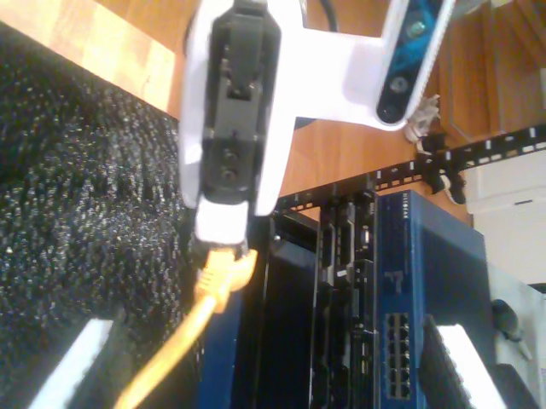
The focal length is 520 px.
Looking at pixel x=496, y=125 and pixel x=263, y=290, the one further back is pixel x=496, y=125.
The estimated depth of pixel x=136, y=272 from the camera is 56.0 centimetres.
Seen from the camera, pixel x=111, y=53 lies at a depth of 68.7 centimetres.
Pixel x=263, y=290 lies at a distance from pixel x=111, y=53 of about 37.4 centimetres.
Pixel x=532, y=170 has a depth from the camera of 269.2 centimetres.
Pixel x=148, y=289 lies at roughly 56.9 centimetres from the camera.
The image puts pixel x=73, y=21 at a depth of 65.2 centimetres.
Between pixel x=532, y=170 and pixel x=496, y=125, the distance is 49.7 centimetres.
